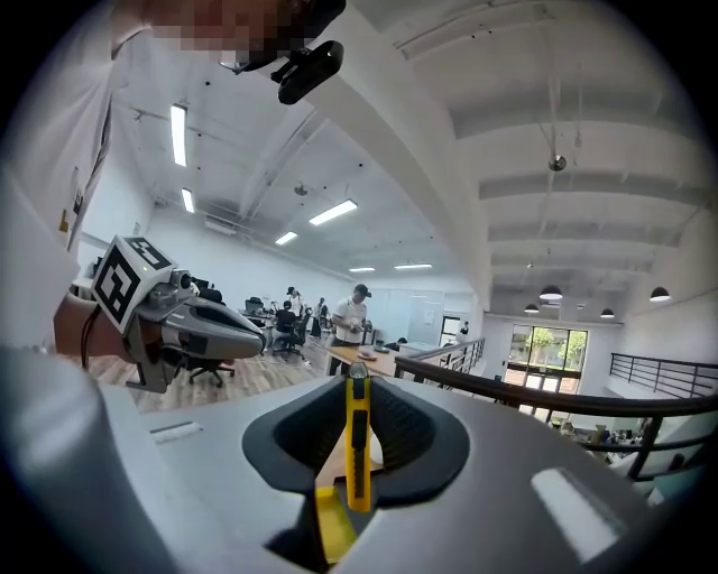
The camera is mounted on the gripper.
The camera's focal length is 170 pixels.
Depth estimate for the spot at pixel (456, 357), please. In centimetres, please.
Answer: 217.2 cm
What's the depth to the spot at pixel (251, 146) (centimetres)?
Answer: 201.2 cm
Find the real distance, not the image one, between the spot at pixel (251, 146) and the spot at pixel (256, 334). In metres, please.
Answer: 3.457 m
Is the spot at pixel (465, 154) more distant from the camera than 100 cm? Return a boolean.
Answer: True
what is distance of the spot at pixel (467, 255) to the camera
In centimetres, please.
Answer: 192.2 cm
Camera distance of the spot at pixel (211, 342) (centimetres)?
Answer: 13.1 cm
